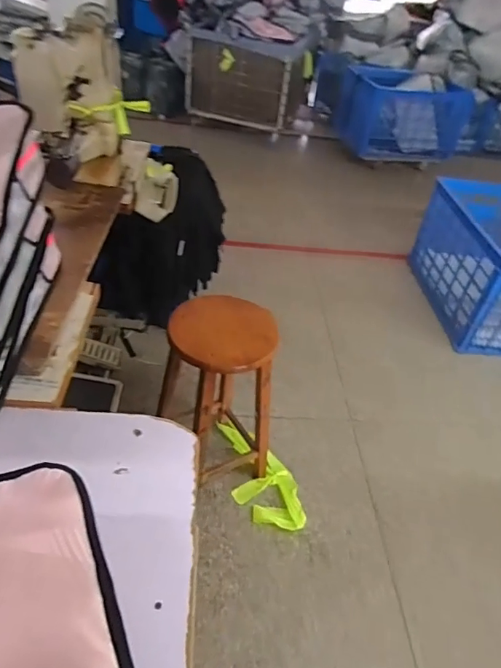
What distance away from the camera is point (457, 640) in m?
1.225

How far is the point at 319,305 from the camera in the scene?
221.3cm

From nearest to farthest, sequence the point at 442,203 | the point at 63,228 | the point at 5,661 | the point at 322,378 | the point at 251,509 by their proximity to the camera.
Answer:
the point at 5,661
the point at 63,228
the point at 251,509
the point at 322,378
the point at 442,203

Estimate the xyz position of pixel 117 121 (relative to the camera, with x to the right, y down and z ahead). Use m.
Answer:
(-0.355, -0.566, 1.272)

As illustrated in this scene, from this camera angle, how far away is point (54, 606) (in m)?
0.460

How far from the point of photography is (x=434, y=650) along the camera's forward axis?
1.204 metres

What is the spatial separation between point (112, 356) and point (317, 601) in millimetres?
1045

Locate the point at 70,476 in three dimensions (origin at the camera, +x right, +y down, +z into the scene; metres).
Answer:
(-0.203, 0.160, 0.537)

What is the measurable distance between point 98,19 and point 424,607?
1.773 metres

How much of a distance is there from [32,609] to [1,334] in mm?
396

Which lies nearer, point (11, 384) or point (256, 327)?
point (11, 384)

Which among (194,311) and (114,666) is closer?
(114,666)

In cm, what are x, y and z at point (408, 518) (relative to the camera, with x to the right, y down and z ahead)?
(50.2, 58.5, 151.1)

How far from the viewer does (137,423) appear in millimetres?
732

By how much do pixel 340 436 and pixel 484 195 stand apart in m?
1.469

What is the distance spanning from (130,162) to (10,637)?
1.296 meters

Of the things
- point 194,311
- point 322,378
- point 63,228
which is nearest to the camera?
point 63,228

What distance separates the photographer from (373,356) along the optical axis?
1.913m

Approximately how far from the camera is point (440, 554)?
4.796 feet

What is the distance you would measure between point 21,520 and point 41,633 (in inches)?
4.27

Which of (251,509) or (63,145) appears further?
(251,509)

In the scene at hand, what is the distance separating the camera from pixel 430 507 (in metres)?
1.548

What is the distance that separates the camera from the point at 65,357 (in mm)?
820
